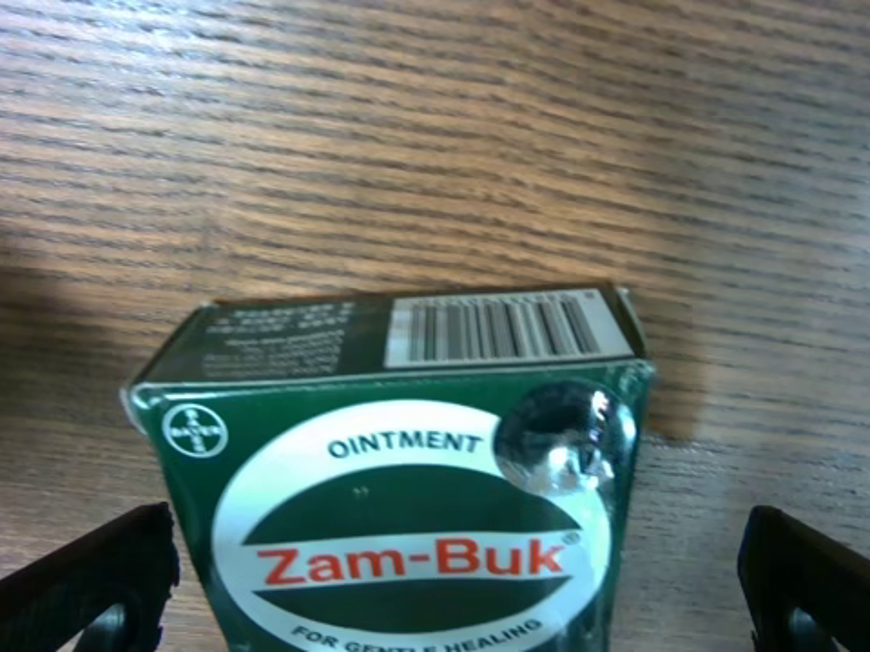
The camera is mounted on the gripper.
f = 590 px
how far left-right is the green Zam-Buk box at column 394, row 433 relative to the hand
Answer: 8 mm to the left
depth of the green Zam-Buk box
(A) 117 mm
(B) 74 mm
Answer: (B) 74 mm
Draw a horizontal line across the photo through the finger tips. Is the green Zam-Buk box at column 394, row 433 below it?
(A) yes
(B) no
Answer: (B) no
